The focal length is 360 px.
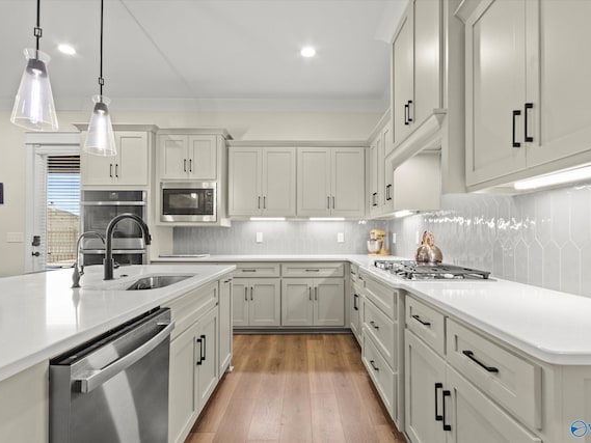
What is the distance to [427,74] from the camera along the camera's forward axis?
1947 mm

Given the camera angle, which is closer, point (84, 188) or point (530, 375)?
point (530, 375)

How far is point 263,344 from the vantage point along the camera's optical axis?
12.4ft

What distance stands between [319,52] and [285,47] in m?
0.34

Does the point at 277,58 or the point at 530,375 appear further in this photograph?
the point at 277,58

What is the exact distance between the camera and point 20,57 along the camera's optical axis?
12.2ft

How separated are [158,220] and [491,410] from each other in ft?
13.0

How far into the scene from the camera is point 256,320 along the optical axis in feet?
13.6

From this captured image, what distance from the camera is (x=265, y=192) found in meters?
4.46

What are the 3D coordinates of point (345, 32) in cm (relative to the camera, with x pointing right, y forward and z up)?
(43, 311, 163)

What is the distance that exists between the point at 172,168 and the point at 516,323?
4.02 metres

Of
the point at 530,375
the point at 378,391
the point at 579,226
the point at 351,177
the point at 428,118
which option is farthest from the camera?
the point at 351,177

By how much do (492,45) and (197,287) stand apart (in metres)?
1.85

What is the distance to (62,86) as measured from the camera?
4401 millimetres

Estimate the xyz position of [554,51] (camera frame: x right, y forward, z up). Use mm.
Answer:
(811, 1122, 534)

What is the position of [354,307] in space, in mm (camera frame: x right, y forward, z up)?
(634, 3861, -921)

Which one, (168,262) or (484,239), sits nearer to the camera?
(484,239)

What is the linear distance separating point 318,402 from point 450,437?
4.13 feet

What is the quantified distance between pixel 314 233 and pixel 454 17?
3335 mm

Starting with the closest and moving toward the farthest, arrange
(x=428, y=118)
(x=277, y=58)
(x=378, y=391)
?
(x=428, y=118)
(x=378, y=391)
(x=277, y=58)

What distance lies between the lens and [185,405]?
1856 millimetres

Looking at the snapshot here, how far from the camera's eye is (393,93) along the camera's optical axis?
8.59 feet

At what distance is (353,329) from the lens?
12.8 feet
